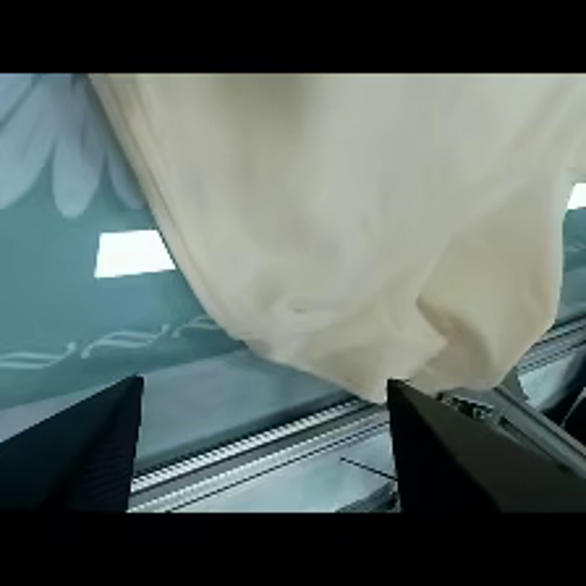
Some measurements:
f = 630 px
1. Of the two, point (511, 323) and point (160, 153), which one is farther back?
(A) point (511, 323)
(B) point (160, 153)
(A)
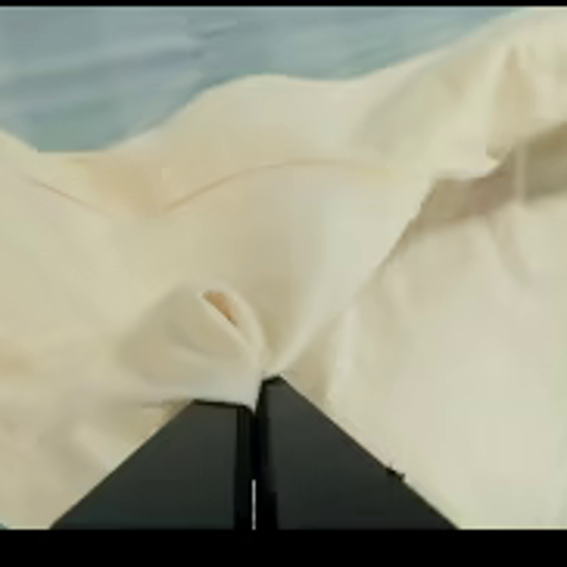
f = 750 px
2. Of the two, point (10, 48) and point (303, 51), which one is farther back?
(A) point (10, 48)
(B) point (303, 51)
(B)
